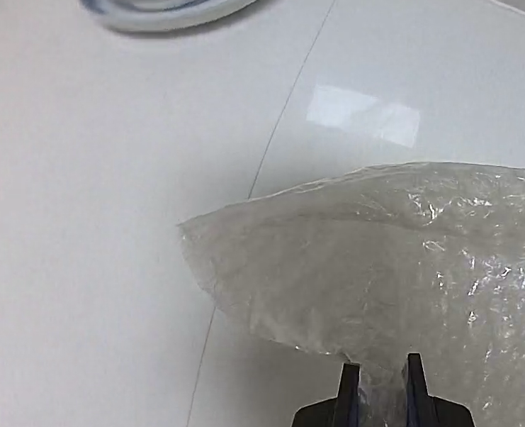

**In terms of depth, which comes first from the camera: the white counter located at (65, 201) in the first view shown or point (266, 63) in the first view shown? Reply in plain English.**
Weighing the white counter located at (65, 201) in the first view shown against point (266, 63) in the first view shown for camera distance, the nearer is the white counter located at (65, 201) in the first view shown.

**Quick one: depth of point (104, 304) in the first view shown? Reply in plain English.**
Point (104, 304) in the first view shown is at a depth of 24.6 centimeters.

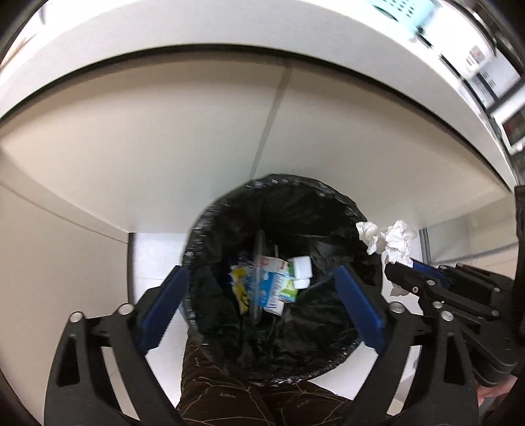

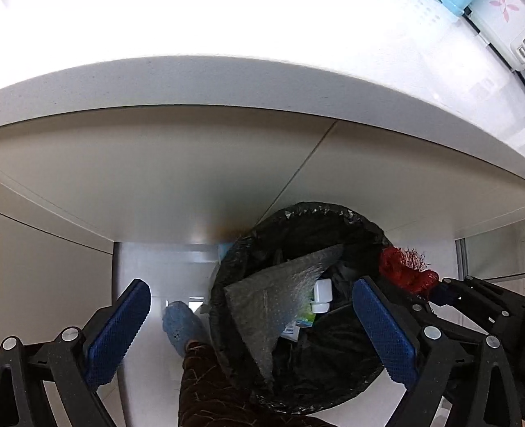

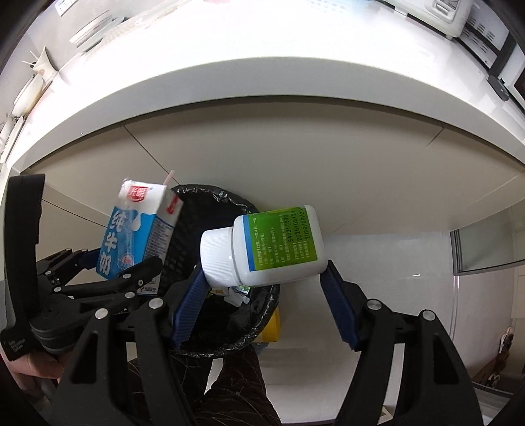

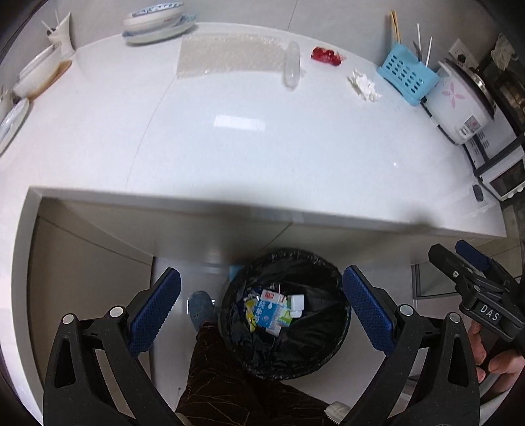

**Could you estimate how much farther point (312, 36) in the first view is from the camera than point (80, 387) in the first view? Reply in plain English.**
The depth of point (312, 36) in the first view exceeds that of point (80, 387) in the first view by 11.0 centimeters.

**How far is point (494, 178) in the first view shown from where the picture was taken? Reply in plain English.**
Point (494, 178) in the first view shown sits 13.3 centimeters from the camera.

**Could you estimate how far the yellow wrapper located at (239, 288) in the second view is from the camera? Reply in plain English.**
The camera sees the yellow wrapper located at (239, 288) in the second view at a depth of 39.7 centimeters.

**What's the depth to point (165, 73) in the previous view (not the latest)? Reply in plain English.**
From where the picture was taken, point (165, 73) in the previous view (not the latest) is about 11.2 centimeters away.

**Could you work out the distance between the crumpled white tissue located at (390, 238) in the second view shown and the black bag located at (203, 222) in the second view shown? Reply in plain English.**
A string stretched from the crumpled white tissue located at (390, 238) in the second view shown to the black bag located at (203, 222) in the second view shown would measure 19.1 centimeters.

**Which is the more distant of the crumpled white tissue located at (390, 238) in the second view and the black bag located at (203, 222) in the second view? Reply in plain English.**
Of the pair the crumpled white tissue located at (390, 238) in the second view and the black bag located at (203, 222) in the second view, the one farther out is the black bag.

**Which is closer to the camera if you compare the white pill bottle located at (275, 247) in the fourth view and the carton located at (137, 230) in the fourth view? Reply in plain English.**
Comparing how far the white pill bottle located at (275, 247) in the fourth view and the carton located at (137, 230) in the fourth view are from the camera, the nearer is the white pill bottle.

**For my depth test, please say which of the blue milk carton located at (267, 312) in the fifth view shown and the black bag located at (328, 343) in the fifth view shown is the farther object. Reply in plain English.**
Of the blue milk carton located at (267, 312) in the fifth view shown and the black bag located at (328, 343) in the fifth view shown, the more remote from the camera is the blue milk carton.

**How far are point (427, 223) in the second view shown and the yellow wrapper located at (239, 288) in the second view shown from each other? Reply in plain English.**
Taking depth into account, point (427, 223) in the second view shown and the yellow wrapper located at (239, 288) in the second view shown are 104.4 centimeters apart.

